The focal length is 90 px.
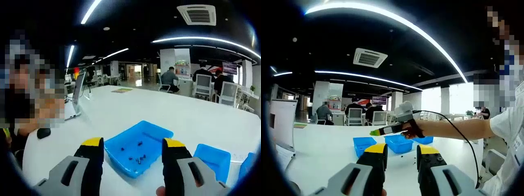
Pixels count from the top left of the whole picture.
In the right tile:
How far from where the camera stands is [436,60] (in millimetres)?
2591

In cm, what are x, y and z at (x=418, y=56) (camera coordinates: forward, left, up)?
(245.2, -61.1, 165.6)

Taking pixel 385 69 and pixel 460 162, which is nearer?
pixel 460 162

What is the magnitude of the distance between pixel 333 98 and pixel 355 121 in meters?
1.886

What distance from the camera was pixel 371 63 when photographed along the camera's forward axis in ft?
8.130

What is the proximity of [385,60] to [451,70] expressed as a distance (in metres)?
2.921

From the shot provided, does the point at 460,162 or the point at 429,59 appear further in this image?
the point at 429,59

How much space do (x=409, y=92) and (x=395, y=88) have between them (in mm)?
1030

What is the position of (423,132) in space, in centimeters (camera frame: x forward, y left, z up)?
(30.4, -8.9, -9.9)

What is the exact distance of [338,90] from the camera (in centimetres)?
323.2

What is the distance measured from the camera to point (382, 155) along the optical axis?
79mm

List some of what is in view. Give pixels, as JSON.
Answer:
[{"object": "black cable", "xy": [460, 132]}, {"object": "white table", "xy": [324, 147]}, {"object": "white panel", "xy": [282, 123]}]

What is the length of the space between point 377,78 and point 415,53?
235.4 centimetres

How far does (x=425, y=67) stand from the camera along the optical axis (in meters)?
3.176

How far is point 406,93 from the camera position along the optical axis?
5814 mm

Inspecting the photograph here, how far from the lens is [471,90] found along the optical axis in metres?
3.357

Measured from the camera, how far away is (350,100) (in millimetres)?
4914
